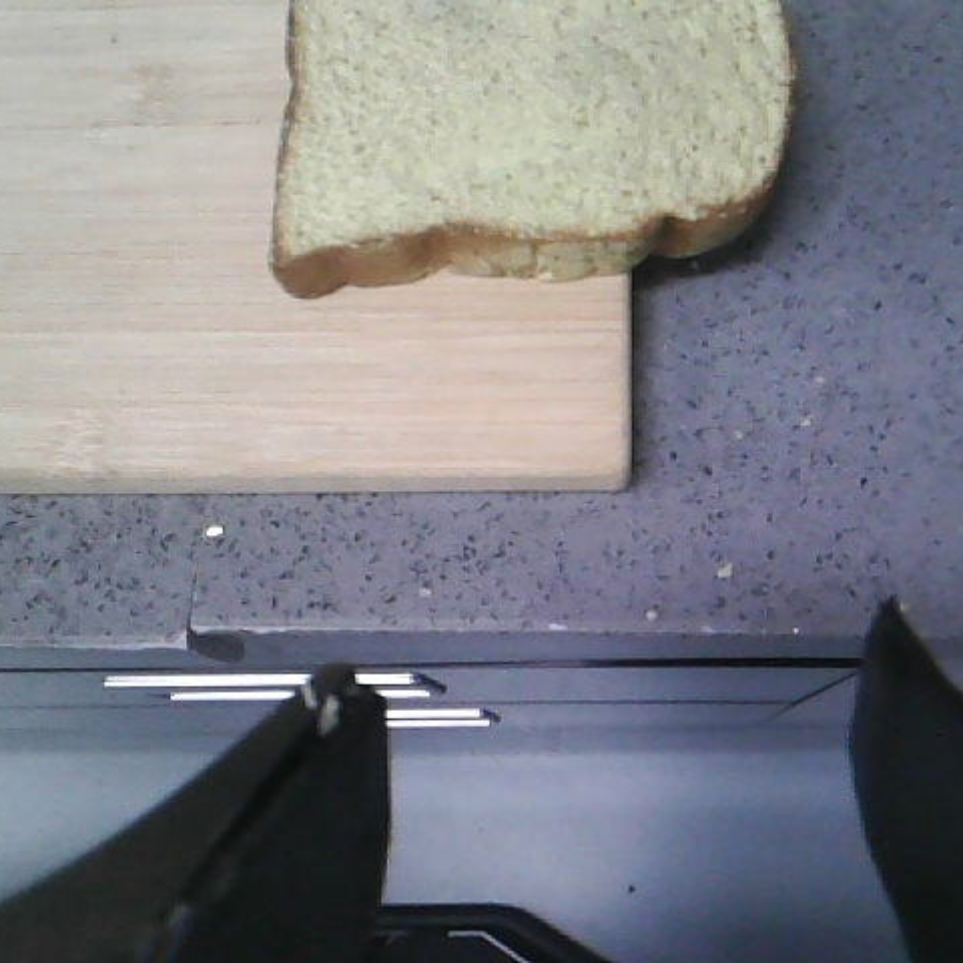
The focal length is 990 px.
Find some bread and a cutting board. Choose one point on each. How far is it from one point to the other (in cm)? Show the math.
Bread: pixel (526, 139), depth ≈ 26.5 cm
Cutting board: pixel (139, 356), depth ≈ 26.7 cm
Gap in the image plane ≈ 11.9 cm
Depth gap = 26.7 - 26.5 = 0.2 cm
Distance = √(gap in the image plane² + depth gap²) = √(11.9² + 0.2²) = 11.9 cm
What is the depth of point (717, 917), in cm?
110.3
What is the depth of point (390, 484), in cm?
26.1
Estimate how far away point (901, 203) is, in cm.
29.1
